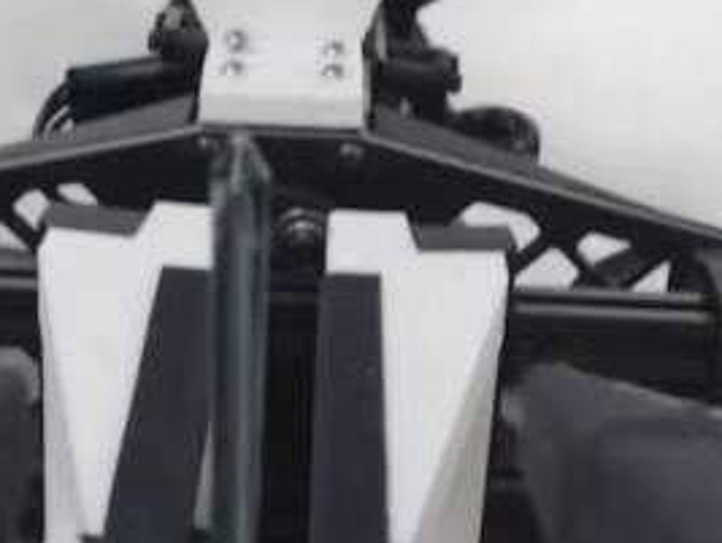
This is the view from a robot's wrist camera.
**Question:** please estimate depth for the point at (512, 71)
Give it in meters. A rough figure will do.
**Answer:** Around 0.87 m

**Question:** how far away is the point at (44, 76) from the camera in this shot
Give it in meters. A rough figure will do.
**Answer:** Around 0.89 m

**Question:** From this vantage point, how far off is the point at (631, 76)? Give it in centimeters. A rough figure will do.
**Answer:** Around 86 cm

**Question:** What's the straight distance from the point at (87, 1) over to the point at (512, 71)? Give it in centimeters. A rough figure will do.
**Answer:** Around 22 cm

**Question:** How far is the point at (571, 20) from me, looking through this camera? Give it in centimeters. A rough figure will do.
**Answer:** Around 85 cm

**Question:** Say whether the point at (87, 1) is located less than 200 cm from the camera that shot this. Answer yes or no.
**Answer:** Yes

